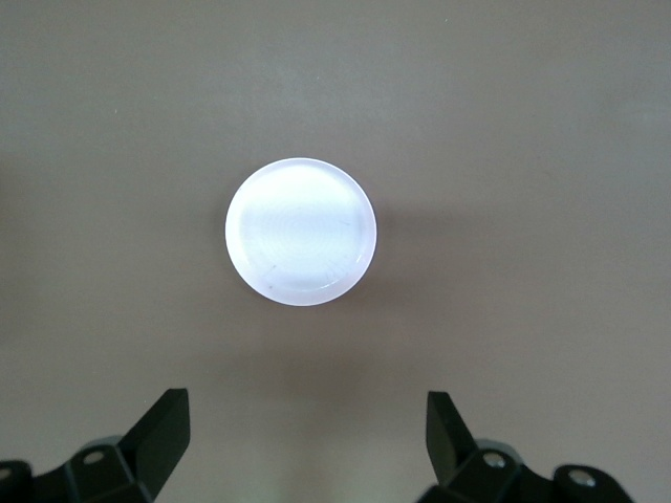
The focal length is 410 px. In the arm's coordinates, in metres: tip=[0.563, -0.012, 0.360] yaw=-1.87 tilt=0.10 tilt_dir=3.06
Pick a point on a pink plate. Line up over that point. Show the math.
Pink plate: at (301, 247)
Going straight down, the gripper lands at: (319, 238)
Gap right in the image ~ -0.024 m
Gap up in the image ~ -0.011 m
Image right, in the arm's axes = (cos(yaw), sin(yaw)) = (cos(-1.87), sin(-1.87)) = (-0.295, -0.956)
Image up, in the arm's axes = (-sin(yaw), cos(yaw)) = (0.956, -0.295)
Move = gap right * image right + gap up * image up = -0.024 * (-0.295, -0.956) + (-0.011) * (0.956, -0.295) = (-0.003, 0.026) m
Target = tip + move = (0.563, -0.012) + (-0.003, 0.026) = (0.560, 0.014) m
Length of the move = sqrt((-0.003)**2 + 0.026**2) = 0.026 m
Lined up already (within 0.02 m)? 0.026 >= 0.02, so no
